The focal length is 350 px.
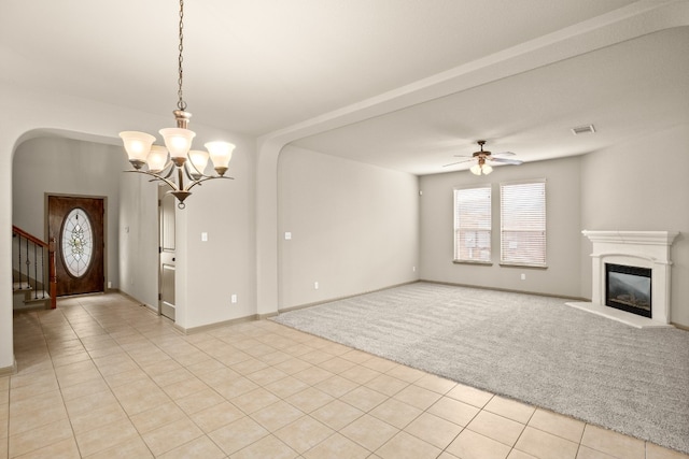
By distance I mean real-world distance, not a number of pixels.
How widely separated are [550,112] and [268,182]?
3883 mm

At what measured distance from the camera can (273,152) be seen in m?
5.29

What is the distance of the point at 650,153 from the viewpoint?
16.8 ft

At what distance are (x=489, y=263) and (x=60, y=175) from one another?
916 cm

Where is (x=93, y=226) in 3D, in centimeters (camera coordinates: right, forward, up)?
(-541, 743, 7)

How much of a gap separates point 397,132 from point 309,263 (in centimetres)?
266

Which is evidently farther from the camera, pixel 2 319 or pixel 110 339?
pixel 110 339

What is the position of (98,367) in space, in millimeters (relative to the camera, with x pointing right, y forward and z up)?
(-2481, 3480, -1390)

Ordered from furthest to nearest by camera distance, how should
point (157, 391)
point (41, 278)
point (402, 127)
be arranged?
point (41, 278) → point (402, 127) → point (157, 391)

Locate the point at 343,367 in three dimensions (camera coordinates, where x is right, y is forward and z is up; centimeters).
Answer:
(-1, 348, -139)

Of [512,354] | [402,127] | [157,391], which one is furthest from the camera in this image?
[402,127]

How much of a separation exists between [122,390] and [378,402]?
2198 mm

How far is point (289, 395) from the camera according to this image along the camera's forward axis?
2898mm

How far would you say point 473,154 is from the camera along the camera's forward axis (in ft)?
18.3

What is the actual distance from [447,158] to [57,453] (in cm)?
658

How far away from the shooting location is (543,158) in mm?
6707

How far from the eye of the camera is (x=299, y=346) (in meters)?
4.08

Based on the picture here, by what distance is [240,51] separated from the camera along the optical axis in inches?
107

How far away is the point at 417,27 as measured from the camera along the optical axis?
240 centimetres

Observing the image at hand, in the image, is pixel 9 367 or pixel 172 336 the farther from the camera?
pixel 172 336

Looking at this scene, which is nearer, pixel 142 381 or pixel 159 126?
pixel 142 381

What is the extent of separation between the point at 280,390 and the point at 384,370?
1044 mm

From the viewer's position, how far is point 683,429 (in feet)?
7.81
